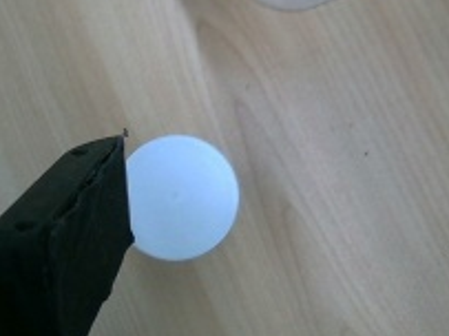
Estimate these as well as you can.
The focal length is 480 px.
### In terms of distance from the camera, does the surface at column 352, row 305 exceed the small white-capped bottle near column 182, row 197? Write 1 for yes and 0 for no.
1

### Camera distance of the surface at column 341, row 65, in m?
0.212

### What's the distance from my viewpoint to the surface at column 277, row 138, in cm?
21.0

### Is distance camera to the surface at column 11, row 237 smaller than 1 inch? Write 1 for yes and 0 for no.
0

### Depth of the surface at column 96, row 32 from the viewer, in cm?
21.0

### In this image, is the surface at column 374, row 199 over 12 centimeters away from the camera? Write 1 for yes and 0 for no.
1

